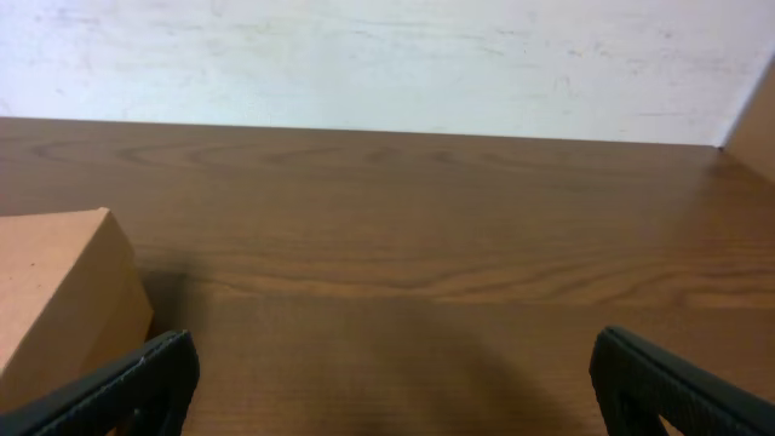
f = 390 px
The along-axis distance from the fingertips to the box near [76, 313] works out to 3.6 in.
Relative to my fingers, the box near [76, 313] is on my left.
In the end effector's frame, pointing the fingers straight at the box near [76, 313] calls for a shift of 6.4 in left and 2.4 in down.
